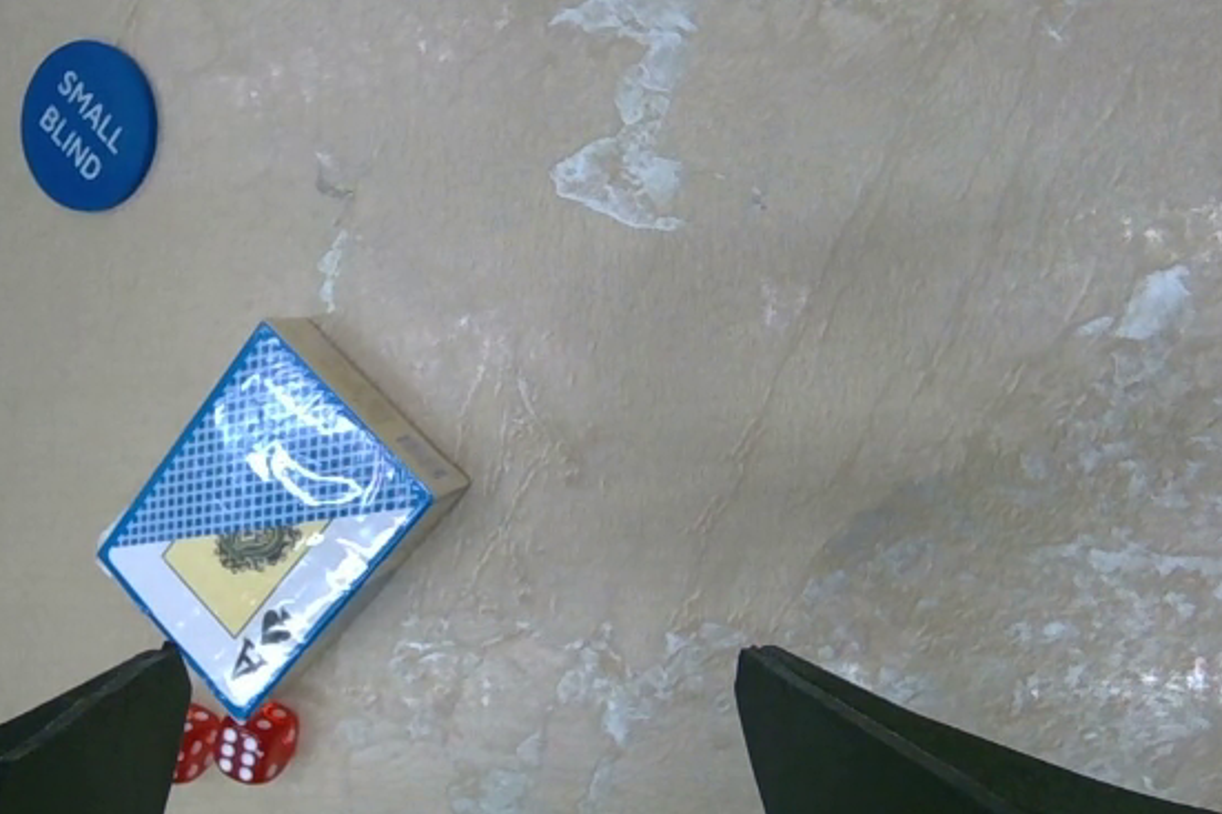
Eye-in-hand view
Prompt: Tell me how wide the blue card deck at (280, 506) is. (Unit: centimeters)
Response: 6.6 centimeters

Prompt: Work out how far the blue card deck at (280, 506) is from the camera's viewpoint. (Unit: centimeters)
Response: 24.9 centimeters

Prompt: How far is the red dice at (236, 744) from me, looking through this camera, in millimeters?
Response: 270 millimeters

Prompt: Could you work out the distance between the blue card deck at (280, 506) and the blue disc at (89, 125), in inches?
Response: 5.1 inches

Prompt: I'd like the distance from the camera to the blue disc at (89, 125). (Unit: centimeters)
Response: 28.0 centimeters

